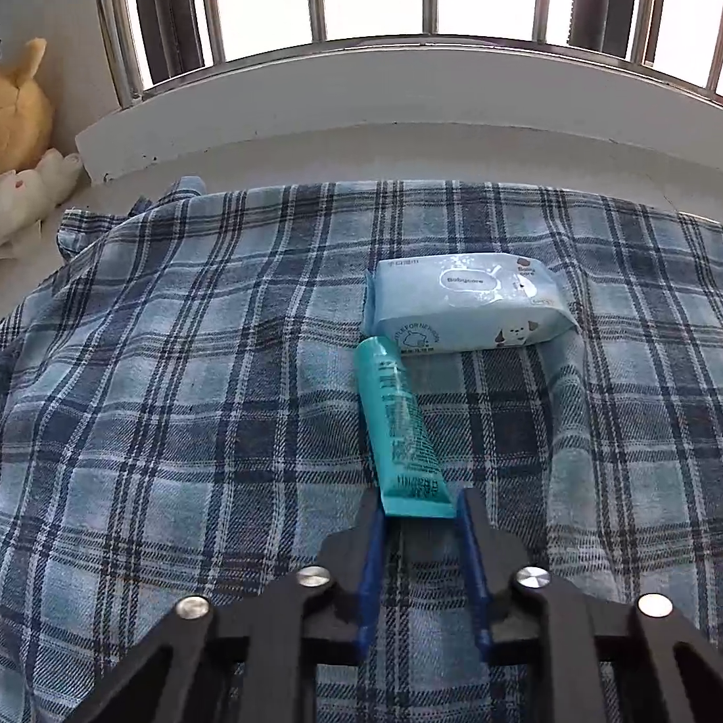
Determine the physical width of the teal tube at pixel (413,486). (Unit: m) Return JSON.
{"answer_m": 0.018}

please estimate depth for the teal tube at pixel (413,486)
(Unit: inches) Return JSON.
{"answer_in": 4.8}

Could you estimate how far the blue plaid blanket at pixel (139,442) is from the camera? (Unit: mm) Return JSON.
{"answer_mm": 138}

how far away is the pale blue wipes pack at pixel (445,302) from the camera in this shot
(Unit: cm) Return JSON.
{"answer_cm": 15.2}

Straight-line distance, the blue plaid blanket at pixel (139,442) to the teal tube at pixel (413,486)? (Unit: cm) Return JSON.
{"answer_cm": 11.7}

